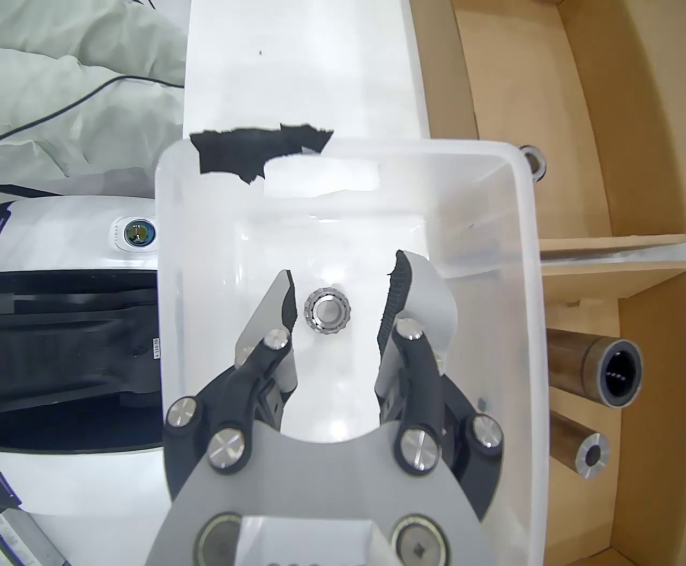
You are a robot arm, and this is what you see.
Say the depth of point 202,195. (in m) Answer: around 0.158 metres
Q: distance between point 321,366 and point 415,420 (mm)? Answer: around 161 millimetres
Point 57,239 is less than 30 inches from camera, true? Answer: yep
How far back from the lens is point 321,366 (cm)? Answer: around 21.3 centimetres
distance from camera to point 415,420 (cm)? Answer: around 6.2 centimetres
